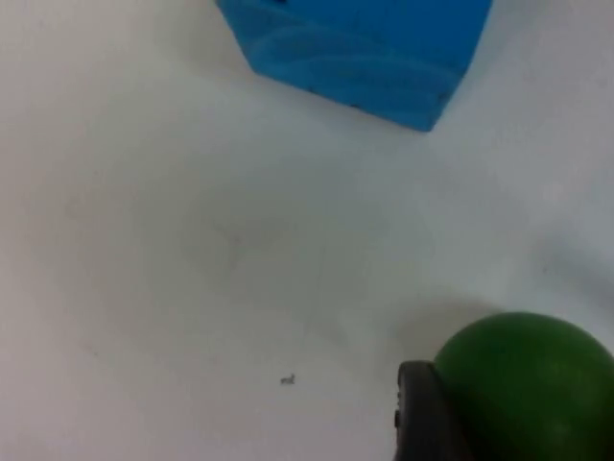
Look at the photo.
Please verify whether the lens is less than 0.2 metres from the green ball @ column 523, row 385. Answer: Yes.
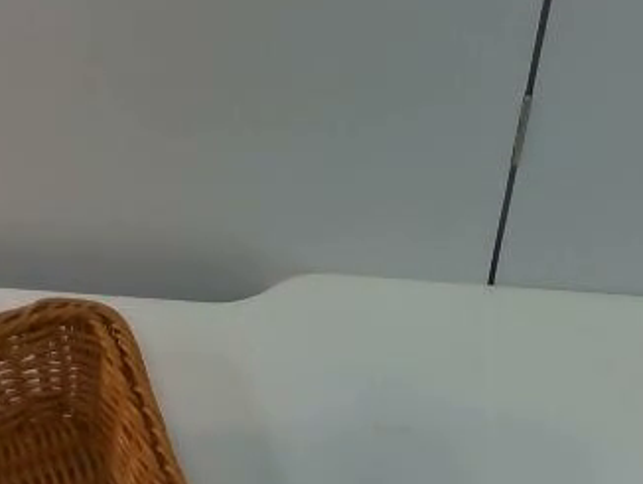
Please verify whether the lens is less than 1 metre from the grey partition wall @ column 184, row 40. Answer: Yes.
